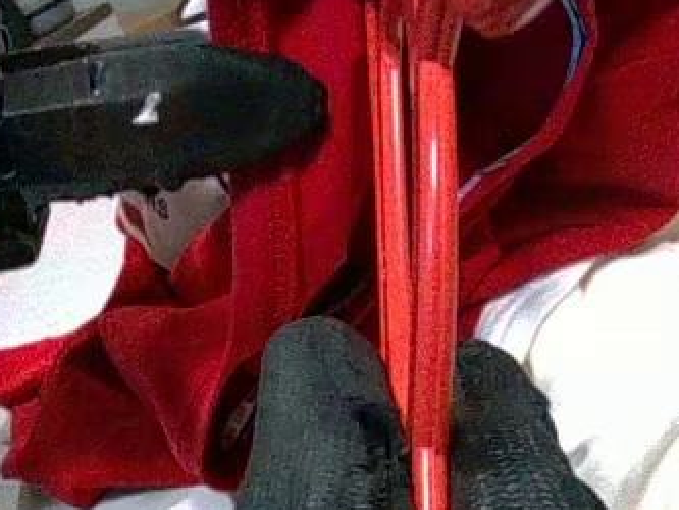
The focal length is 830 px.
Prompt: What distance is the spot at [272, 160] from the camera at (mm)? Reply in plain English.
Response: Looks like 189 mm.

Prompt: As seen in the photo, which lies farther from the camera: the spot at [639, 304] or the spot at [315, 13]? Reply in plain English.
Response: Looks like the spot at [639, 304].

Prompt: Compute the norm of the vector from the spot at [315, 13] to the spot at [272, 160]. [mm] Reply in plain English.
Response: roughly 33 mm

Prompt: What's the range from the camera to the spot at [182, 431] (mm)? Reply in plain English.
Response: Roughly 248 mm.

